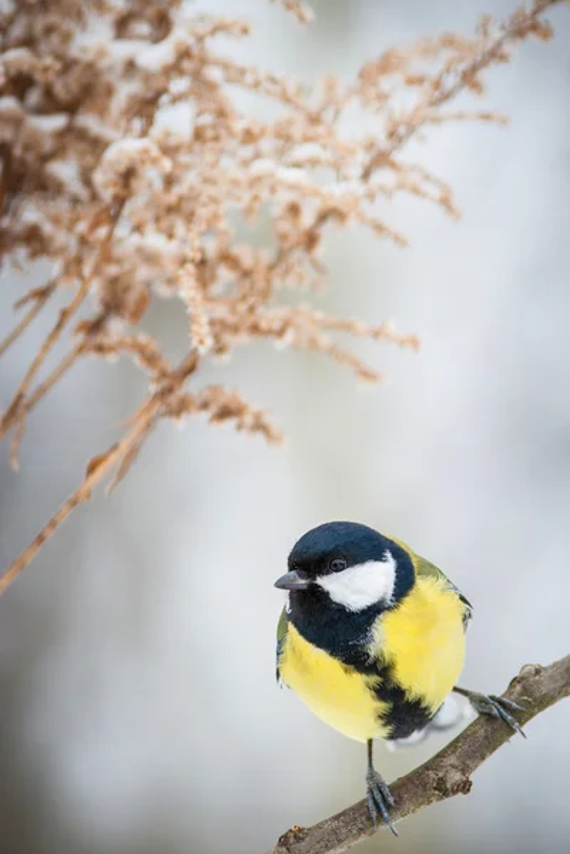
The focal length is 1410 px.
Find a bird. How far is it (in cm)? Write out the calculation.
Location: (375, 641)
Edge pixels: (324, 524), (395, 834)
Apparent size = sqrt((395 - 324)**2 + (834 - 524)**2) = 318 px
Actual size ~ 9.8 cm
Depth = focal length * actual size / apparent size = 1410 * 9.8 / 318 = 43.5 cm
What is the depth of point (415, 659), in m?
0.433
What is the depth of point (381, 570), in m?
0.435
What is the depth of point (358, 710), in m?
0.434
